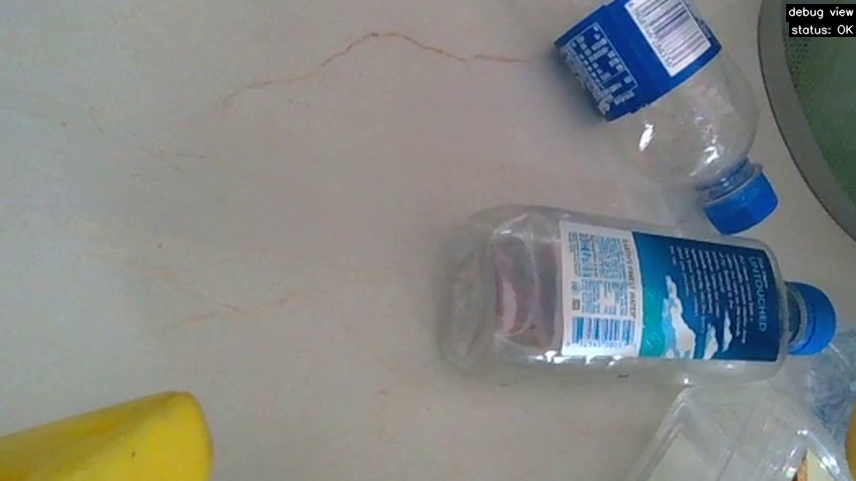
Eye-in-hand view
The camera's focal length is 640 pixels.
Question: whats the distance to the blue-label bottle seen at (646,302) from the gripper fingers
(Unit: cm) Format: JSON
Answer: {"estimate_cm": 11.4}

